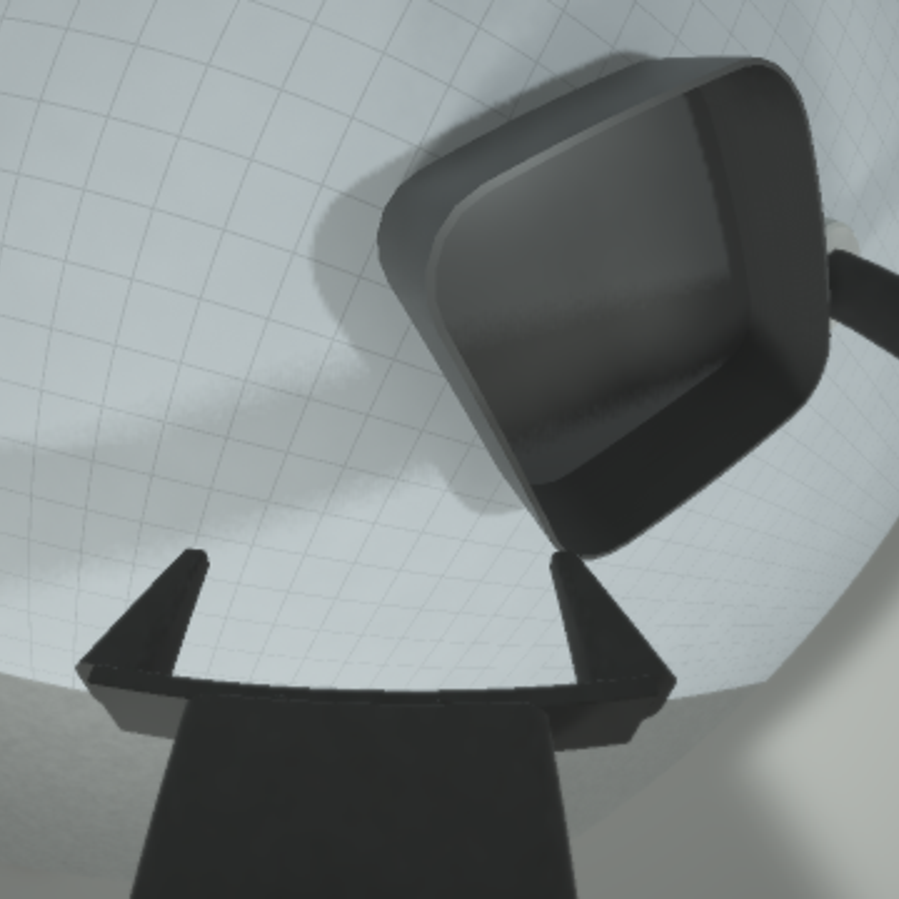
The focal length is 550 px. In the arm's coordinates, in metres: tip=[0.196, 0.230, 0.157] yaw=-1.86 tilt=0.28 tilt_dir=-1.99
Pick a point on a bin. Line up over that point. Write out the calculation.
Bin: pixel (623, 288)
Going straight down, the gripper lands at: (316, 381)
Error right in the image: about 0.171 m
Error up in the image: about 0.038 m
Image right, in the arm's axes = (cos(yaw), sin(yaw)) = (cos(-1.86), sin(-1.86)) = (-0.285, -0.958)
Image up, in the arm's axes = (-sin(yaw), cos(yaw)) = (0.958, -0.285)
Move = error right * image right + error up * image up = 0.171 * (-0.285, -0.958) + 0.038 * (0.958, -0.285) = (-0.012, -0.175) m
Target = tip + move = (0.196, 0.230) + (-0.012, -0.175) = (0.184, 0.055) m
Distance to move = sqrt((-0.012)^2 + (-0.175)^2) = 0.175 m
Already lined up (within 0.02 m)? 0.175 >= 0.02, so no
